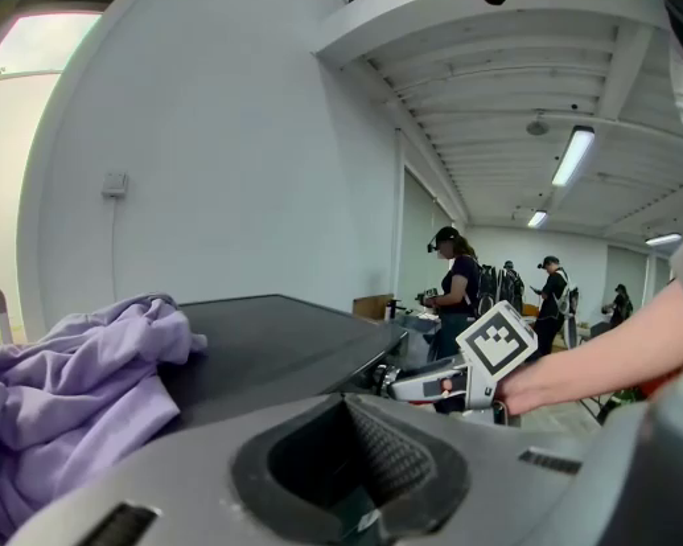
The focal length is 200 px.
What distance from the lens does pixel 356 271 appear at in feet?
4.66

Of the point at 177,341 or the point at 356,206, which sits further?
the point at 356,206

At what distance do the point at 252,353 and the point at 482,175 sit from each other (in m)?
3.60

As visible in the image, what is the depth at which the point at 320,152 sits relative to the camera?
3.524ft

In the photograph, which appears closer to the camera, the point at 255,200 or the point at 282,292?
the point at 255,200

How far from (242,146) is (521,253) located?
4.97 meters

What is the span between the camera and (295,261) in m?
1.02

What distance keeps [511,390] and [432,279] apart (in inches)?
133.53

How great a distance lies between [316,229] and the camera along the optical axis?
43.64 inches

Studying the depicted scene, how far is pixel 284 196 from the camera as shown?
93.9 cm

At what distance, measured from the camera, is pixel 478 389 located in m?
0.17

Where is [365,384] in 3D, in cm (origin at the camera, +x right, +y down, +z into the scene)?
(3.0, 13.8, 22.3)

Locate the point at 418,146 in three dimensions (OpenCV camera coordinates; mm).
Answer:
(823, -1411, 1955)

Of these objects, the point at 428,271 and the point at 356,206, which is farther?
the point at 428,271

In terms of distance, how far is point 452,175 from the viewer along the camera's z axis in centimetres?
279.0

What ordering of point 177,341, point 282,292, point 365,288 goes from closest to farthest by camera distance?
point 177,341 < point 282,292 < point 365,288

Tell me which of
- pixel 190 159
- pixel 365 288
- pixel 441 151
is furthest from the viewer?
pixel 441 151

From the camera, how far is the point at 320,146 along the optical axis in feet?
3.50

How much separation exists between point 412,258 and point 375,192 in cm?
123.5

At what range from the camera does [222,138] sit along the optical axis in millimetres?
679

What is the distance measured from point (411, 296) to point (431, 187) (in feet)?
5.45

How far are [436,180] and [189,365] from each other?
323.1 centimetres

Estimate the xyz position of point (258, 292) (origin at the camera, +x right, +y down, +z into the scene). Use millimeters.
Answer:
(-382, 86, 874)
